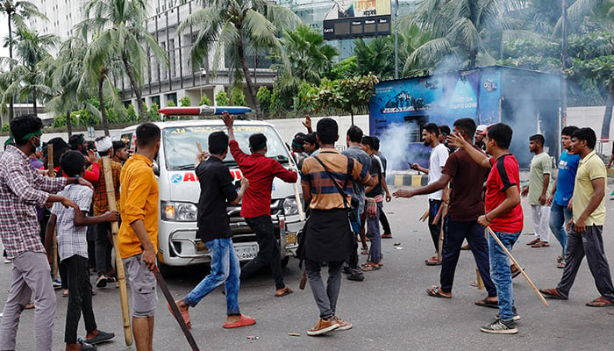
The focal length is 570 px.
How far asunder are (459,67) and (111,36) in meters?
17.4

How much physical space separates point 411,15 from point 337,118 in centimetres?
754

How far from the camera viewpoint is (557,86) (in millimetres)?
19938

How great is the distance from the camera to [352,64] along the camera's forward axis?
125 ft

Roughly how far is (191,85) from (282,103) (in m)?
14.4

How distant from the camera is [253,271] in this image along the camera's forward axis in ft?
21.3

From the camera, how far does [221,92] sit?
38188 millimetres

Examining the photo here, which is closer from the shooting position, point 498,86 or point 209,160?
point 209,160

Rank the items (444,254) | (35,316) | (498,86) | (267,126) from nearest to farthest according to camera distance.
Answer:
1. (35,316)
2. (444,254)
3. (267,126)
4. (498,86)

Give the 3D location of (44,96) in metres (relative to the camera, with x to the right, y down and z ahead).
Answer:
(-18.59, -5.62, 40.03)

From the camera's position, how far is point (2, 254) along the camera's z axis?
33.6ft

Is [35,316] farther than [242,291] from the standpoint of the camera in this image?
No

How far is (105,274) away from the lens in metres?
7.39

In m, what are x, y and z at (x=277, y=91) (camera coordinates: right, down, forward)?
(-1.82, -5.20, 35.12)

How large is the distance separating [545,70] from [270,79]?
2666 cm

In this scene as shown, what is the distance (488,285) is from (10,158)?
15.2 ft

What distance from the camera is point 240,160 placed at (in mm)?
6176

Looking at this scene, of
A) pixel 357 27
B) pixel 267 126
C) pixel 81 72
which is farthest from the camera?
pixel 81 72

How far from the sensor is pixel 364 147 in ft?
26.7

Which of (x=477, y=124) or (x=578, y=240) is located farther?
(x=477, y=124)

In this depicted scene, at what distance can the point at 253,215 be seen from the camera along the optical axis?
625 cm

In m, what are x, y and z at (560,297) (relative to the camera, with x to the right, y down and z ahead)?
(2.70, 1.30, 6.04)

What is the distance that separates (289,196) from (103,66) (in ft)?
83.5
